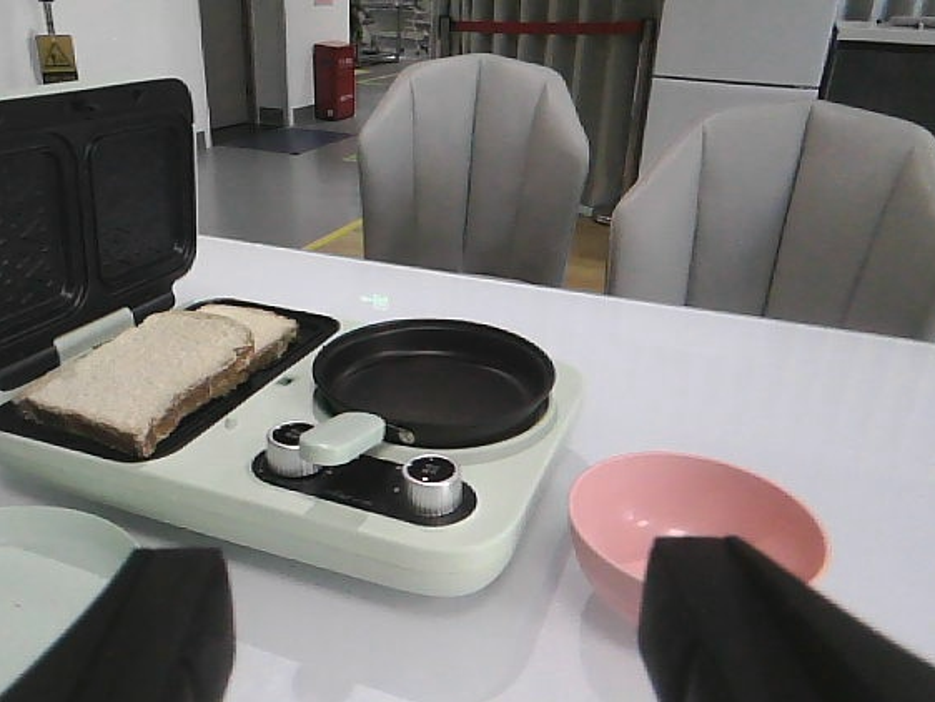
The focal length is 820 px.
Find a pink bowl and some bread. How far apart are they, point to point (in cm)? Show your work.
Pink bowl: at (639, 498), depth ~ 48.8 cm
Bread: at (128, 391), depth ~ 50.2 cm
Difference in the image plane ~ 31.5 cm
Depth difference = 50.2 - 48.8 = 1.4 cm
Straight-line distance = sqrt(difference in the image plane**2 + depth difference**2) = sqrt(31.5**2 + 1.4**2) = 31.5 cm
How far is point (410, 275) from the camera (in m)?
0.954
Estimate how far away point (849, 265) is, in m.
1.186
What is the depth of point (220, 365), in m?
0.526
